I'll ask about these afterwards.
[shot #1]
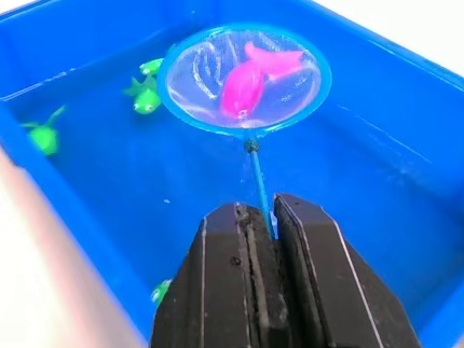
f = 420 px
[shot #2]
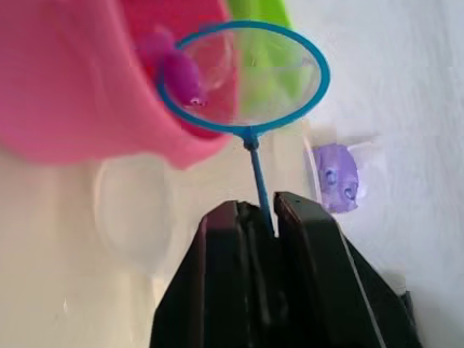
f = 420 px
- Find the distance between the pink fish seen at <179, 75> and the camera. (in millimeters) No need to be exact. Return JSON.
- {"estimate_mm": 174}
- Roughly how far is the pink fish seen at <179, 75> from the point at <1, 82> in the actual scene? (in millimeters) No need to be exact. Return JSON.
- {"estimate_mm": 72}
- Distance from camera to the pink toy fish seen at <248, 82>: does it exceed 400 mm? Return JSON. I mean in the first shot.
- {"estimate": false}
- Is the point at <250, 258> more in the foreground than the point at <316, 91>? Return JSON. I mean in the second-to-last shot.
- {"estimate": true}
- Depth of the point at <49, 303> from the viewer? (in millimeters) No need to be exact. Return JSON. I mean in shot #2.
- {"estimate_mm": 219}
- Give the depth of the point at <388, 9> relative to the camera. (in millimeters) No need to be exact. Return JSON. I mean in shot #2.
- {"estimate_mm": 690}
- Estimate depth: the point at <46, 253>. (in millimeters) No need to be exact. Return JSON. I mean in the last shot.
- {"estimate_mm": 221}
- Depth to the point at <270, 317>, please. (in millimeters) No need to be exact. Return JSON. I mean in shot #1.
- {"estimate_mm": 61}
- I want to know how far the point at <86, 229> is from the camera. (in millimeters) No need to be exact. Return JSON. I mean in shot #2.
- {"estimate_mm": 248}
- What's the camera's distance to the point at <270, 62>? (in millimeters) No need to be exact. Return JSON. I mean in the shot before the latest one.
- {"estimate_mm": 187}
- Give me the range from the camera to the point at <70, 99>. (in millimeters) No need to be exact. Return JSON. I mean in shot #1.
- {"estimate_mm": 306}
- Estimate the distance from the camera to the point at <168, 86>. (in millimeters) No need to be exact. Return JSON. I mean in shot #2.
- {"estimate_mm": 171}
